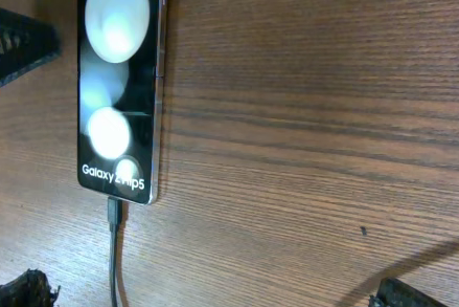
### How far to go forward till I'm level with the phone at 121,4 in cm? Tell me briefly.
16.3cm or so.

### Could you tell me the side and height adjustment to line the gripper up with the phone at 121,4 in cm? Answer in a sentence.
Go 6.0cm left and 7.5cm up.

